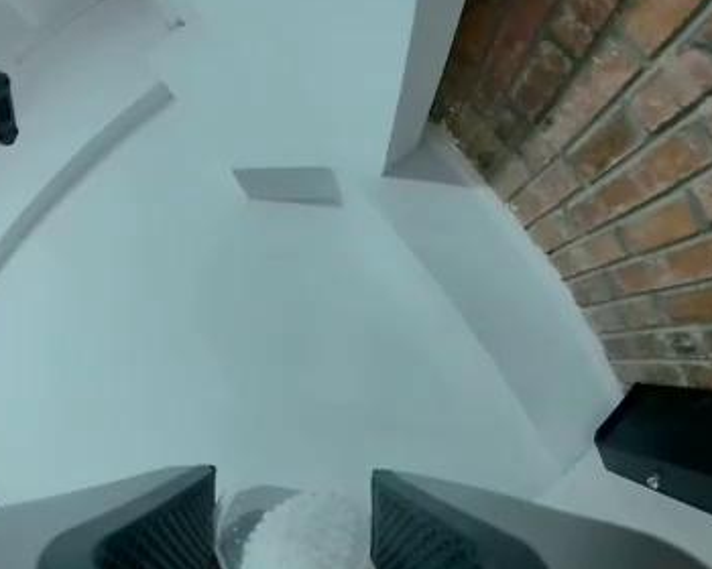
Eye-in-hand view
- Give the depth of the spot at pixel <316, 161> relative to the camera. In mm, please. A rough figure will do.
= 597
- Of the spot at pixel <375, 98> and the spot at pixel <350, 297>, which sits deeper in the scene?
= spot at pixel <350, 297>
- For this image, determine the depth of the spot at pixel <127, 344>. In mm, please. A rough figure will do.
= 648
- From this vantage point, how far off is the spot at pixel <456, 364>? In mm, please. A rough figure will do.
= 667
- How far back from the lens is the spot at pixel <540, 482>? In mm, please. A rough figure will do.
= 534
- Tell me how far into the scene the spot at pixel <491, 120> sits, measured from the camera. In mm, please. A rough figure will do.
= 474
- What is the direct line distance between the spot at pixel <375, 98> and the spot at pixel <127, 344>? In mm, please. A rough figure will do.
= 787
